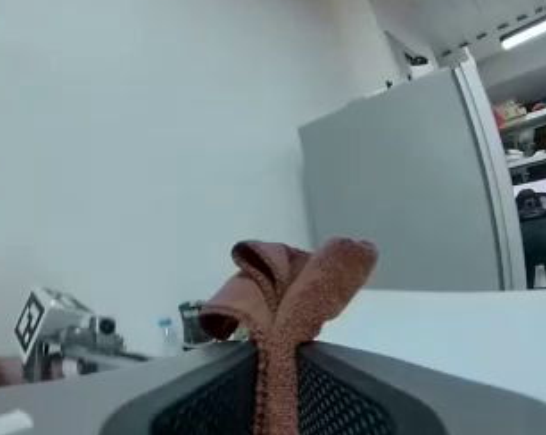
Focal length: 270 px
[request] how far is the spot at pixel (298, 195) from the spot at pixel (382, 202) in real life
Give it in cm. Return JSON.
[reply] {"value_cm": 36.4}
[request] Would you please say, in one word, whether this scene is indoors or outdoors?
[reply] Indoors
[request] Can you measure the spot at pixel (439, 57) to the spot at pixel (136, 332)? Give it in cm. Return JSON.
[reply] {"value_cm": 381.6}
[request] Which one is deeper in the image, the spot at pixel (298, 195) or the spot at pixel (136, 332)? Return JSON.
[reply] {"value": "spot at pixel (298, 195)"}
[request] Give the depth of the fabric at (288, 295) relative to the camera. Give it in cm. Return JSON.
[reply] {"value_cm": 10.8}
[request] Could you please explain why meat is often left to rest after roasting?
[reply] Resting helps the meat keep more of its juices when it is cut.
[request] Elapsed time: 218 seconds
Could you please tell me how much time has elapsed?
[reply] 218 seconds
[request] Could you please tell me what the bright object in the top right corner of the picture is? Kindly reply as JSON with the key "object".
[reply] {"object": "ceiling light"}
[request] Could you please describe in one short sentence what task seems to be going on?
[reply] A gripper is holding up a reddish-brown cloth, perhaps to move or fold it.
